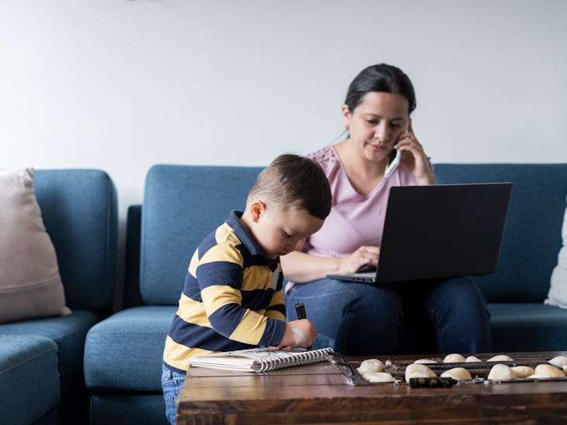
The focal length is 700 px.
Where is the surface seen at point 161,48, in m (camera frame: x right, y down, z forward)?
(-0.46, -0.62, 2.63)

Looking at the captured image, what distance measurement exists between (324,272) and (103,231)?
867mm

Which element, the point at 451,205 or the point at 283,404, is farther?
the point at 451,205

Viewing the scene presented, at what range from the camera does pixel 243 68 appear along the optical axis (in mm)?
2657

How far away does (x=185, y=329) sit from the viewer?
1.46m

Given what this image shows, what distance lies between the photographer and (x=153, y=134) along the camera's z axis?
2.63 meters

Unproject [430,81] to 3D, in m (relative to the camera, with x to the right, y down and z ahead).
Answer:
(0.58, -0.52, 2.74)

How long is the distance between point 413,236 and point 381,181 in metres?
0.41

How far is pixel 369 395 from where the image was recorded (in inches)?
38.9

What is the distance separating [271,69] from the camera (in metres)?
2.67

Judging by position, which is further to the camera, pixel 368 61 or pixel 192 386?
pixel 368 61

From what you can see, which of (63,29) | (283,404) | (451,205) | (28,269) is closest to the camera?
(283,404)

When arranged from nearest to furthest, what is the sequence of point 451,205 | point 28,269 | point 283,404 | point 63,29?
point 283,404 < point 451,205 < point 28,269 < point 63,29

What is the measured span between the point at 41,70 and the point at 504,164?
1.74 metres

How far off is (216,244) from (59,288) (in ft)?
3.06

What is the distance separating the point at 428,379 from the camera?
104cm

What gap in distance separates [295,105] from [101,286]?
3.26 feet

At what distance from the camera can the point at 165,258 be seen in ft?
7.67

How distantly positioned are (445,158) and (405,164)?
72 cm

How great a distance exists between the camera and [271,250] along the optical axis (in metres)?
1.45

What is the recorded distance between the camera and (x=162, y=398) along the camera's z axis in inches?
75.1

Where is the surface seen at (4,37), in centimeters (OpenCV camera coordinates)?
(-103, -65, 257)

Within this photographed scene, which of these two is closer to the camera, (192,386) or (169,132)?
(192,386)
